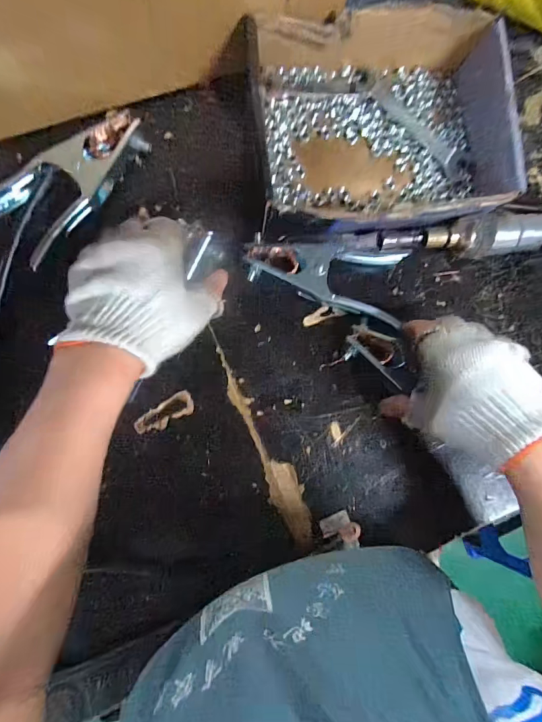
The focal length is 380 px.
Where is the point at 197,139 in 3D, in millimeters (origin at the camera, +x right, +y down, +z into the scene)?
(-73, -220, 389)

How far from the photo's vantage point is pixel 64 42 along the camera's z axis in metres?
0.329

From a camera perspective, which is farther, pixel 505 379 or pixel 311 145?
pixel 311 145

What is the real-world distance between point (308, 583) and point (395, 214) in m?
0.325

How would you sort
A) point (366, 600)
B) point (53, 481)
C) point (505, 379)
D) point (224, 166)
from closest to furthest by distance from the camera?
point (53, 481) → point (366, 600) → point (505, 379) → point (224, 166)

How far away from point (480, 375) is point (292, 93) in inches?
12.98

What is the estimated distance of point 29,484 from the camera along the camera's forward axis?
0.713 feet

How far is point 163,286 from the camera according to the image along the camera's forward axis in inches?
10.92

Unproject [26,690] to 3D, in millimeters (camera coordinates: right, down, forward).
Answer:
(-139, 187, 204)

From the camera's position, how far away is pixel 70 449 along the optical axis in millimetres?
233

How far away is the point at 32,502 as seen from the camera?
0.710 ft

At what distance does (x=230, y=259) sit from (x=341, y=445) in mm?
217

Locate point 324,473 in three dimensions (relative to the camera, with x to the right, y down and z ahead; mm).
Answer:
(54, 114, 371)

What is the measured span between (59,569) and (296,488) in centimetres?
20.8

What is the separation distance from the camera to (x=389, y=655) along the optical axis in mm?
215

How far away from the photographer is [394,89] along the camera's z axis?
0.409m

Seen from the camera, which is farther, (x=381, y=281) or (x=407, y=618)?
(x=381, y=281)

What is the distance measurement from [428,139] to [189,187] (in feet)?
0.852

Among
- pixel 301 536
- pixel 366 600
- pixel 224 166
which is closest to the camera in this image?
pixel 366 600

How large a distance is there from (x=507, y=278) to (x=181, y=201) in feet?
1.162

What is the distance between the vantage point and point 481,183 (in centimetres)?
40.4

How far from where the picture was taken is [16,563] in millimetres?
206

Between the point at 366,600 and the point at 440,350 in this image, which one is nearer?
the point at 366,600
